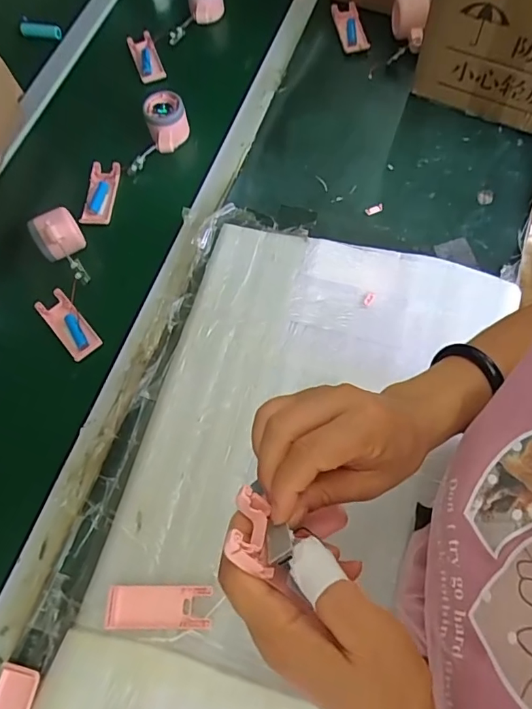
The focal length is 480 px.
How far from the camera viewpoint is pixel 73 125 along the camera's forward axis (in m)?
0.727

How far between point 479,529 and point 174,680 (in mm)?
361

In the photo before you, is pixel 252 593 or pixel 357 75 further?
pixel 357 75

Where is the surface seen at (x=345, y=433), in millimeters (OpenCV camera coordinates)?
(42, 42, 252)

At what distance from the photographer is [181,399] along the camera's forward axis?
562mm

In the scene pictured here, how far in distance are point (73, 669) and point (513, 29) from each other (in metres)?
0.854

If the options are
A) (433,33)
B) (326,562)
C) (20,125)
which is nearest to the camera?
(326,562)

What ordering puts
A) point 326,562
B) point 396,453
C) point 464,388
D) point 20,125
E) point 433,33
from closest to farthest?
point 326,562 < point 396,453 < point 464,388 < point 433,33 < point 20,125

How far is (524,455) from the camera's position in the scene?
25.8cm

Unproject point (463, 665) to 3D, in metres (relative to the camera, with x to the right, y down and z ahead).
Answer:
(0.103, 0.162, 0.250)

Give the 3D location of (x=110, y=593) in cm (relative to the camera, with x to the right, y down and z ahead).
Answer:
(-15.9, 24.5, 49.1)

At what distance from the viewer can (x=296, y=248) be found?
24.49 inches

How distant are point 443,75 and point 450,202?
185 millimetres

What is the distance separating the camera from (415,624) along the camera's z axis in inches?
14.95

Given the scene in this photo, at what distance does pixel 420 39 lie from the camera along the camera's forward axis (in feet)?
2.419

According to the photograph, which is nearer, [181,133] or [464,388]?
[464,388]

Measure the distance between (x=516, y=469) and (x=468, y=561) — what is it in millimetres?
59

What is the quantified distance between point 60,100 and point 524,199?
0.674 m

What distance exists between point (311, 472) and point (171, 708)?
358mm

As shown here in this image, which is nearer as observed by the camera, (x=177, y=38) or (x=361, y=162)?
(x=361, y=162)

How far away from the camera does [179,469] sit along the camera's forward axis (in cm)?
53.7

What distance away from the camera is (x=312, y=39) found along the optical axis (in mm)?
770

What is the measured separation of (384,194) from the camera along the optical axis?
66.4cm
